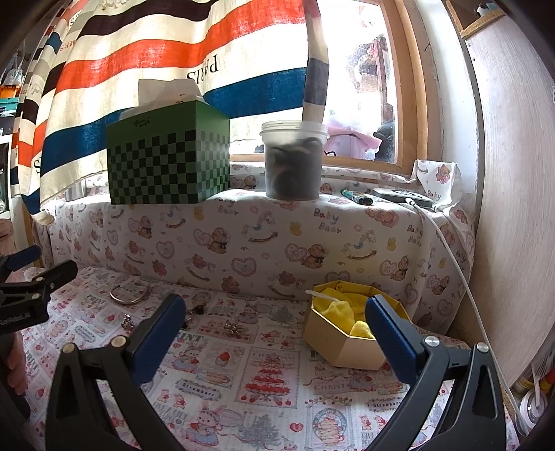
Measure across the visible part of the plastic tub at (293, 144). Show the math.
True size ≈ 7.7 cm
Edge pixels: (265, 160), (322, 160)
Size in pixels = 322 − 265 = 57 px
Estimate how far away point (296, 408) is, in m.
0.137
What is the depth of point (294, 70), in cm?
23.5
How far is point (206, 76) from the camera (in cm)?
29.5
